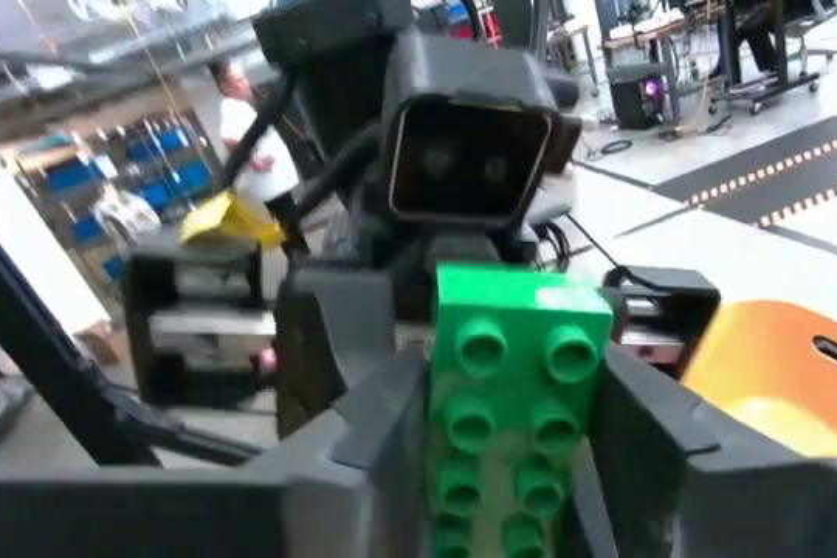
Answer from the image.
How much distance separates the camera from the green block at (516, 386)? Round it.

approximately 3 inches

